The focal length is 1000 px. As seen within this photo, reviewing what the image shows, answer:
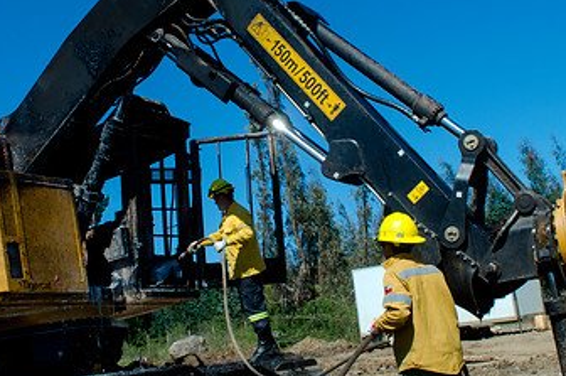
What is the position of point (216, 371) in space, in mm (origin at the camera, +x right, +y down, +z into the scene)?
(-535, 1475, 8019)

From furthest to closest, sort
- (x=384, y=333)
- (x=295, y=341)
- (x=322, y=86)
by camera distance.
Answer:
(x=295, y=341) → (x=322, y=86) → (x=384, y=333)

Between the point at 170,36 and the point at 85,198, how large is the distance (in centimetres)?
148

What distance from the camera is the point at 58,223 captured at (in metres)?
7.43

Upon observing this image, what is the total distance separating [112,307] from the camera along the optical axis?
26.0ft

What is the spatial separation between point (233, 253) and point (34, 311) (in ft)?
6.06

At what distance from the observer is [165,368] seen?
7605mm

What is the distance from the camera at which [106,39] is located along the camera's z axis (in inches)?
321

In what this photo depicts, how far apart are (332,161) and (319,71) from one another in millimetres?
697

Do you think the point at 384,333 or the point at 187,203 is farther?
the point at 187,203

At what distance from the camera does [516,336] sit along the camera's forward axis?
24539 mm

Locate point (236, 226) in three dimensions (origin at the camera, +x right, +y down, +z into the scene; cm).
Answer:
(-39, 33, 844)

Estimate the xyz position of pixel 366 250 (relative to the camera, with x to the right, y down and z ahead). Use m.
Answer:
(3.29, 2.46, 39.44)

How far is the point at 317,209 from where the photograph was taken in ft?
127

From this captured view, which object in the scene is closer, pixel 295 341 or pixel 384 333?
pixel 384 333

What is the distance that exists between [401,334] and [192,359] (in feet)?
10.2

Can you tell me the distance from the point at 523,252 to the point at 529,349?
44.8 feet

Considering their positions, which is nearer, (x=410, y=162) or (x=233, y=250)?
(x=410, y=162)

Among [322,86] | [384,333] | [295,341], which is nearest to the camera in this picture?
[384,333]

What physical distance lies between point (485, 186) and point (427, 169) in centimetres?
44

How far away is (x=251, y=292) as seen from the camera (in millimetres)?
8455

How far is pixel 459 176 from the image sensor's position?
6961 mm

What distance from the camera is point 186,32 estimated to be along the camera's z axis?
8.15m
